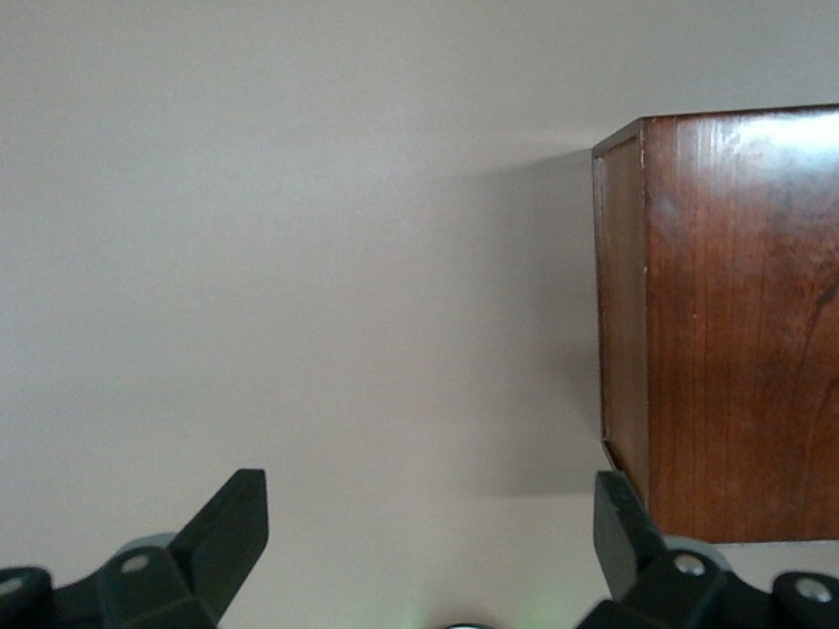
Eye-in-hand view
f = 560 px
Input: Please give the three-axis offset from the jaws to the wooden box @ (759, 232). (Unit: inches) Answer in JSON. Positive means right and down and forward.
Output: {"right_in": 9, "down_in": -3, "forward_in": 10}
